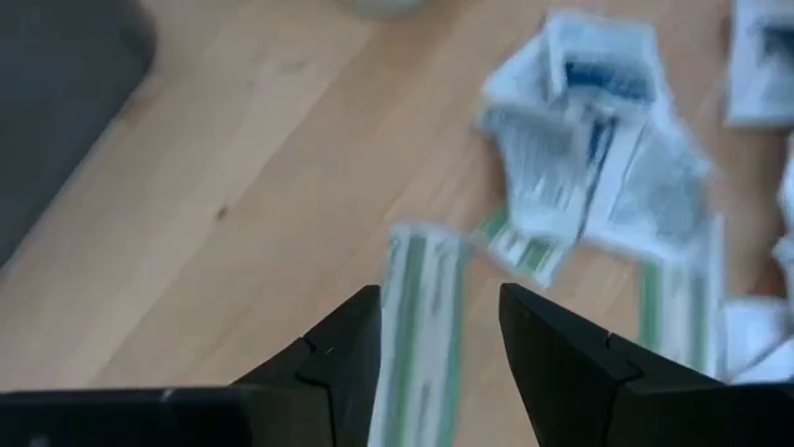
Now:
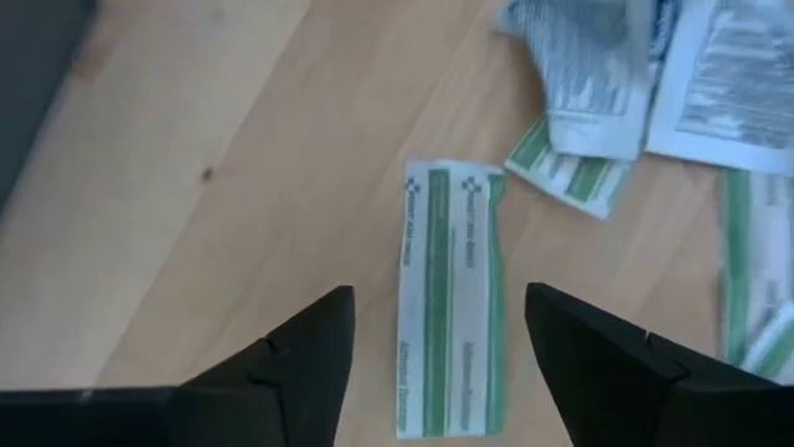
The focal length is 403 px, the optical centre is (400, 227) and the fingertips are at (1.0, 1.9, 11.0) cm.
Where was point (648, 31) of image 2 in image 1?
[587, 149]
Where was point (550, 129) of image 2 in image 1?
[509, 211]
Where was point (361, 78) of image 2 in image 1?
[362, 152]
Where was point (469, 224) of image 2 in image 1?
[438, 280]
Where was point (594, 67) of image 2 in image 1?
[546, 169]
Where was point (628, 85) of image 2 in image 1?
[571, 187]
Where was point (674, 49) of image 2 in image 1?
[606, 164]
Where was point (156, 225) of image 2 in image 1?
[168, 252]
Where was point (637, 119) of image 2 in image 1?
[577, 210]
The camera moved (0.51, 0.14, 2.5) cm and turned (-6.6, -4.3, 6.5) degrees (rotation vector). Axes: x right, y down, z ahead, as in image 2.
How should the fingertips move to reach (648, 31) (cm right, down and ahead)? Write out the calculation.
Match in image 1: (587, 149)
Lens distortion: small
With the camera's turn undone = (587, 149) rotated by (6.6, 4.3, -6.5) degrees = (619, 71)
Parallax in y = 71 - 31 = 40 px
Pixels from centre = 71 - 227 = -156 px
Depth = (focal length · move down - pixels from centre · move ahead) / parallax = (403 · 0.14 - (-156) · 2.5) / 40 = (56.42 - (-390)) / 40 = 446.42 / 40 = 11.2 cm
Right of the camera = (x - centre x) · depth / focal length = (648 - 400) · 11.2 / 403 = 6.9 cm
Down from the camera = (y - centre y) · depth / focal length = (31 - 227) · 11.2 / 403 = -5.4 cm
From the fingertips = (right, down, depth) - fingertips = (6.9, -5.4, 11.2) - (1.0, 1.9, 11.0) = (5.9, -7.3, 0.2) cm
If I closed now, would that point be between the fingertips? no
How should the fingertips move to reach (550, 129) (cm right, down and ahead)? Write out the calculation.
Match in image 1: (509, 211)
Lens distortion: small
With the camera's turn undone = (509, 211) rotated by (6.6, 4.3, -6.5) degrees = (539, 149)
Parallax in y = 149 - 129 = 20 px
Pixels from centre = 149 - 227 = -78 px
Depth = (focal length · move down - pixels from centre · move ahead) / parallax = (403 · 0.14 - (-78) · 2.5) / 20 = (56.42 - (-195)) / 20 = 251.42 / 20 = 12.6 cm
Right of the camera = (x - centre x) · depth / focal length = (550 - 400) · 12.6 / 403 = 4.7 cm
Down from the camera = (y - centre y) · depth / focal length = (129 - 227) · 12.6 / 403 = -3.1 cm
From the fingertips = (right, down, depth) - fingertips = (4.7, -3.1, 12.6) - (1.0, 1.9, 11.0) = (3.7, -5.0, 1.6) cm
If I closed now, would that point be between the fingertips? no
